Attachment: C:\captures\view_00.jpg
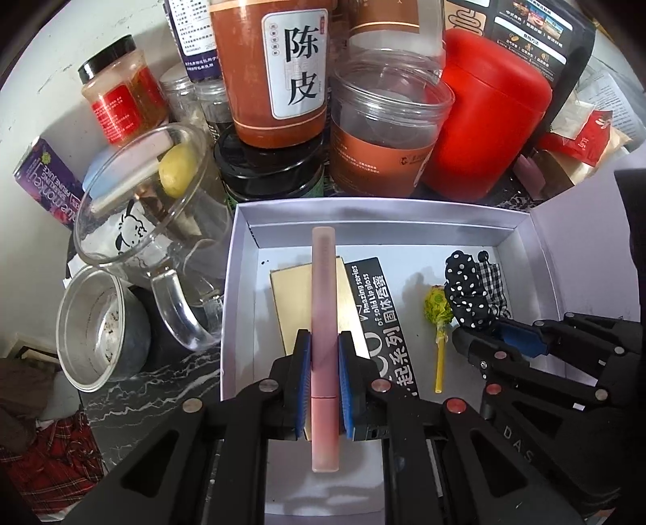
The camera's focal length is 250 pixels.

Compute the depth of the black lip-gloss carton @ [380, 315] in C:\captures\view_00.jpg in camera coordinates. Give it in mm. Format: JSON {"answer_mm": 153}
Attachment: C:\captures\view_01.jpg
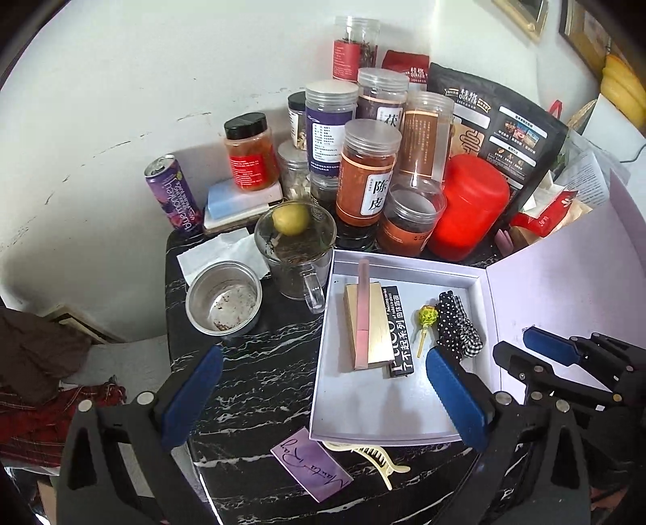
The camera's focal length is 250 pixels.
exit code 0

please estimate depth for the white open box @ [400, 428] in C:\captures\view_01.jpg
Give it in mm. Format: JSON {"answer_mm": 247}
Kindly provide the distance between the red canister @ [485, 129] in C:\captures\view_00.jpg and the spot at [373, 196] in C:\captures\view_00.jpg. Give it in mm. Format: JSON {"answer_mm": 107}
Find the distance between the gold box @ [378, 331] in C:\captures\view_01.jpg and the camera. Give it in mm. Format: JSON {"answer_mm": 272}
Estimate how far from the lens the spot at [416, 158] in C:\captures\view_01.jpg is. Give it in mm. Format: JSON {"answer_mm": 242}
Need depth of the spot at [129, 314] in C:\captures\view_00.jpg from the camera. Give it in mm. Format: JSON {"answer_mm": 130}
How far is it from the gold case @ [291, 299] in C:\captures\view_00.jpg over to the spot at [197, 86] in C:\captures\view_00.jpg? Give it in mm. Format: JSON {"answer_mm": 165}
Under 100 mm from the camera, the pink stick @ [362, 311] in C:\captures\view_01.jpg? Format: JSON {"answer": false}
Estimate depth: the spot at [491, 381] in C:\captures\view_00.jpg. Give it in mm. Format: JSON {"answer_mm": 93}
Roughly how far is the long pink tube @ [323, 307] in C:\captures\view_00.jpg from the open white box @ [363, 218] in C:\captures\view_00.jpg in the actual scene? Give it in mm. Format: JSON {"answer_mm": 70}
